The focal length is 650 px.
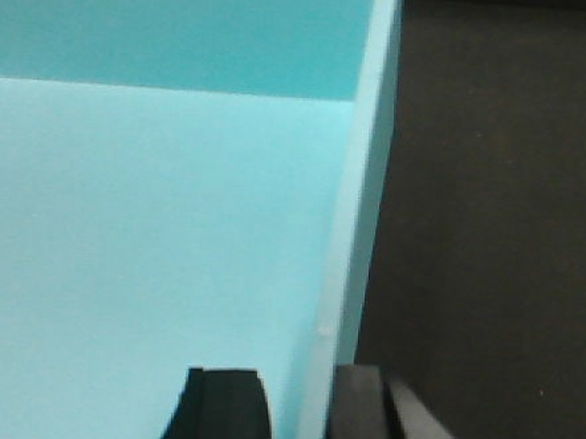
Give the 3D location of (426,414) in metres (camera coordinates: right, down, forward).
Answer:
(0.020, 0.030, 0.101)

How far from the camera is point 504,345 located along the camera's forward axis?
20.71 inches

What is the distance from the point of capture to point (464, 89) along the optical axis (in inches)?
28.88

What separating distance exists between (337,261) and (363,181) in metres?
0.018

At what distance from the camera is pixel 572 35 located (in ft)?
2.531

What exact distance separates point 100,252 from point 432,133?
52.5 cm

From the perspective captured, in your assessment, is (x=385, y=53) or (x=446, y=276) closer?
(x=385, y=53)

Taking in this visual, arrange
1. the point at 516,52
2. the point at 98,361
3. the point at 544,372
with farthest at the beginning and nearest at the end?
the point at 516,52 → the point at 544,372 → the point at 98,361

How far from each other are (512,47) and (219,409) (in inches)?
29.89

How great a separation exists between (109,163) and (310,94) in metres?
0.079

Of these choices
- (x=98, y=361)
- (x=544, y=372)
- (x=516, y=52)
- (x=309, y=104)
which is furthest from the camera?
(x=516, y=52)

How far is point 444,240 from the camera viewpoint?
0.602m

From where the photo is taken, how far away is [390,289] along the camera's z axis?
0.572 meters

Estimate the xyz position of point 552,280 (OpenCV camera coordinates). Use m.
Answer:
(0.220, 0.052, 0.563)

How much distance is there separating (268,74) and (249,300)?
3.33 inches

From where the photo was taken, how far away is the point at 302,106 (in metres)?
0.252

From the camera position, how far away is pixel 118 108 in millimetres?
249

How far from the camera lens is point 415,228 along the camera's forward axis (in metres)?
0.615

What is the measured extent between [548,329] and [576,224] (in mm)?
119

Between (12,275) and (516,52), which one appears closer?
(12,275)

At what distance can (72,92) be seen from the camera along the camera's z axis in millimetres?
253

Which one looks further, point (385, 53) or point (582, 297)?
point (582, 297)

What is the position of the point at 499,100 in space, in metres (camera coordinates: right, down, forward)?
(0.222, -0.129, 0.717)
